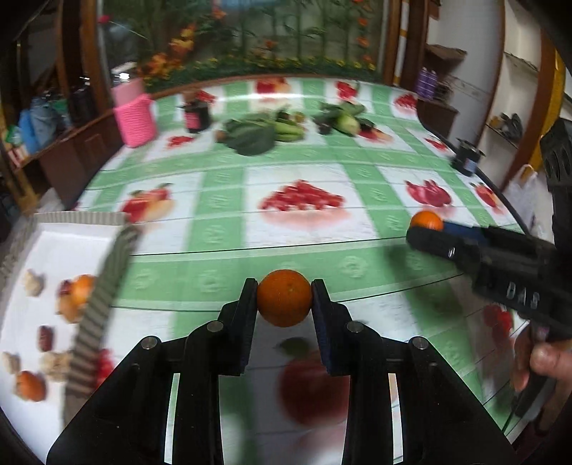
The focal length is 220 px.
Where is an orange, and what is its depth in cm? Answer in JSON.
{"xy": [284, 298], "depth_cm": 10.3}
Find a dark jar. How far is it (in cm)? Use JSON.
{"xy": [196, 113], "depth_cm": 36.3}
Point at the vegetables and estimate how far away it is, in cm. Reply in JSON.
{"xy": [264, 132], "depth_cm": 32.0}
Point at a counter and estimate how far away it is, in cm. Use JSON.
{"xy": [222, 258], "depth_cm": 19.6}
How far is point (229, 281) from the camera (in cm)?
18.0
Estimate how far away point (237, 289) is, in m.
0.17
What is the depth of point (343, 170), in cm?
29.5
